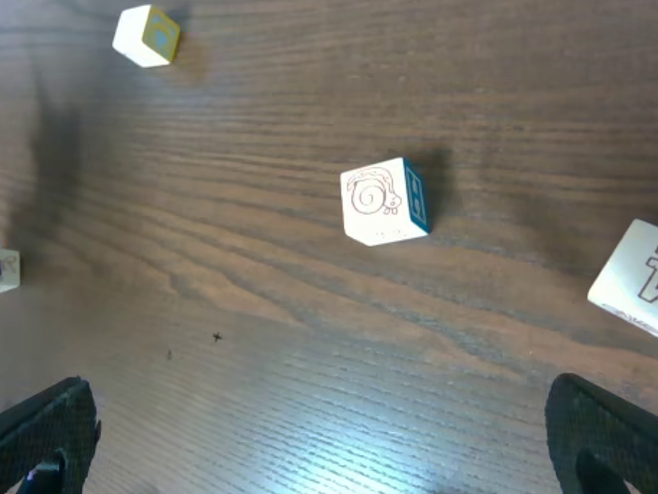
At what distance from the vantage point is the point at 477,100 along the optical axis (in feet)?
0.74

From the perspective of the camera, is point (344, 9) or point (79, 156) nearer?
point (344, 9)

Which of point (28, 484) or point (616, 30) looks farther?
point (616, 30)

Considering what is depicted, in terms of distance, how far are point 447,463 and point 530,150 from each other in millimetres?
140

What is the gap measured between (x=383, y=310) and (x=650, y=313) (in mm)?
106

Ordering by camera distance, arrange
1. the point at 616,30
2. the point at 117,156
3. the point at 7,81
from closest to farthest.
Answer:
the point at 616,30, the point at 117,156, the point at 7,81

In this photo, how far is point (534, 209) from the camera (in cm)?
20.3

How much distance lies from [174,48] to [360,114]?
0.17 m

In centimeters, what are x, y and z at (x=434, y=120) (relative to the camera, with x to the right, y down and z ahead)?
(5.2, -6.3, 23.3)

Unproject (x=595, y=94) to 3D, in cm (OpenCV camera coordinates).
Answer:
(11.4, -6.5, 20.1)

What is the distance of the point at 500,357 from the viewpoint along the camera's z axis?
7.77 inches

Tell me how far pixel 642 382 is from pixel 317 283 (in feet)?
0.47

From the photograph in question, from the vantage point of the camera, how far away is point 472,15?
0.23 meters

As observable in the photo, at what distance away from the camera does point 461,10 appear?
0.24m

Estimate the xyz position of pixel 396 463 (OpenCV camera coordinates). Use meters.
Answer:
(0.030, 0.096, 0.208)

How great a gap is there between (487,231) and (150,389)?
21.6 cm

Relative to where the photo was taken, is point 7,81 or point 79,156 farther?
point 7,81

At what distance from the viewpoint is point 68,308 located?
33.5 centimetres

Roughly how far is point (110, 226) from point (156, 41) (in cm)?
13.6

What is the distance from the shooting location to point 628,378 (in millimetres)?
176

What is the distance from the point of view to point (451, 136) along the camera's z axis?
0.744 feet

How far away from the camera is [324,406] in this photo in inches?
9.02

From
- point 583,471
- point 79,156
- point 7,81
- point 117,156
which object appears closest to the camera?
point 583,471
